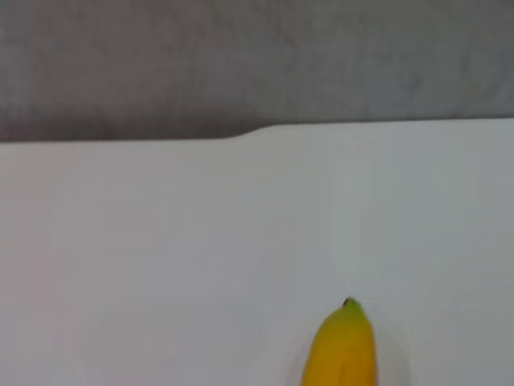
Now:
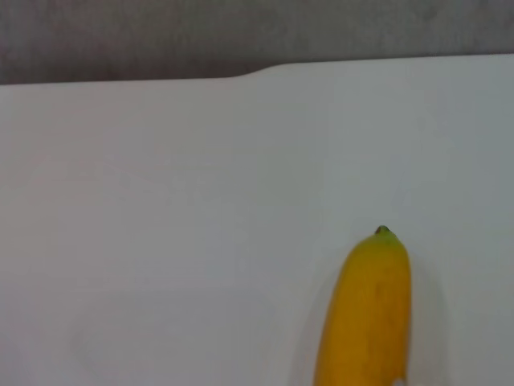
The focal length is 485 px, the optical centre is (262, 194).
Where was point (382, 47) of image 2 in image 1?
[370, 110]
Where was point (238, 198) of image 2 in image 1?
[228, 265]
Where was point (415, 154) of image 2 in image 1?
[400, 222]
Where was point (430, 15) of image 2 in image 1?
[415, 83]
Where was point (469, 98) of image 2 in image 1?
[453, 164]
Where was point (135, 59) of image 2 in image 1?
[132, 117]
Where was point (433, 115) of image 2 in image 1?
[418, 181]
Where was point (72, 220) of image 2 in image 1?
[66, 287]
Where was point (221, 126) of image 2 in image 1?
[213, 190]
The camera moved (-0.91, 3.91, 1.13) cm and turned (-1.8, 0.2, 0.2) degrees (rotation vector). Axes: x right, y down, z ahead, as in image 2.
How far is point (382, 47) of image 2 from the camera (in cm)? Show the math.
Same point in image 1: (370, 110)
Lens distortion: small
Without the rotation = (370, 110) rotated by (1.8, -0.2, -0.2) degrees = (369, 94)
Shift in y = 94 - 47 = 47 px
Pixels from centre = 94 - 194 = -100 px
Depth = (focal length * move down - pixels from centre * move ahead) / shift = (485 * 3.91 - (-100) * 1.13) / 47 = (1896.35 - (-113)) / 47 = 2009.35 / 47 = 42.8 cm
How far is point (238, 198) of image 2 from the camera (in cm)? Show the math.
Same point in image 1: (228, 265)
Lens distortion: small
Without the rotation = (228, 265) rotated by (1.8, -0.2, -0.2) degrees = (227, 250)
Shift in y = 250 - 198 = 52 px
Pixels from centre = 250 - 194 = 56 px
Depth = (focal length * move down - pixels from centre * move ahead) / shift = (485 * 3.91 - 56 * 1.13) / 52 = (1896.35 - 63.28) / 52 = 1833.07 / 52 = 35.3 cm
